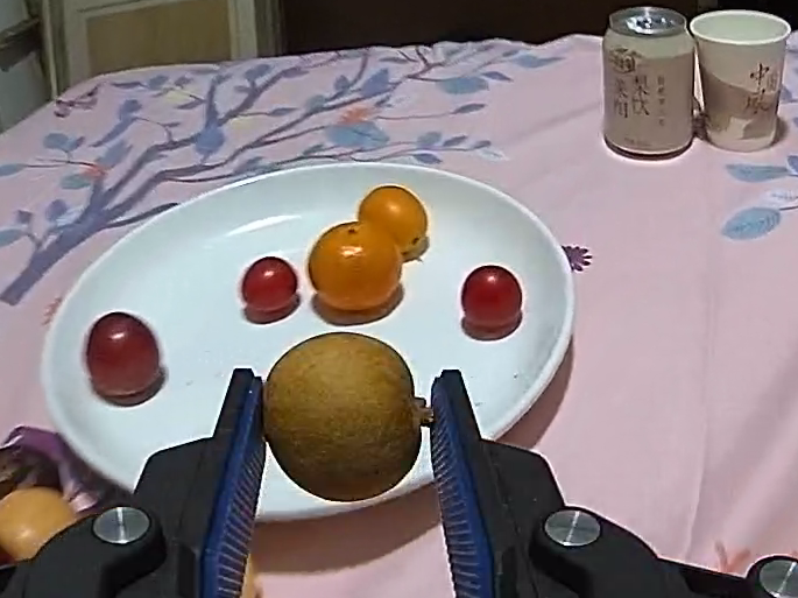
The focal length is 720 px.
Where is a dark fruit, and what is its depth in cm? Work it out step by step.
Location: (121, 350)
Endpoints: (122, 312), (122, 400)
Apparent size = 400 - 312 = 88 px
True size ~ 4.1 cm
Depth = focal length * true size / apparent size = 720 * 4.1 / 88 = 33.5 cm
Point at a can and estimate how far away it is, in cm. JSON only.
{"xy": [645, 44], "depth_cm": 42.6}
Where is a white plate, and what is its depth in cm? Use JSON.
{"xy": [179, 265], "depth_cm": 41.2}
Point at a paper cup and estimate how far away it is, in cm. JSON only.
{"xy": [736, 44], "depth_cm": 40.6}
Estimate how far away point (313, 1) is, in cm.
143.2
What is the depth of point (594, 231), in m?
0.401
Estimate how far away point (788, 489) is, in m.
0.213
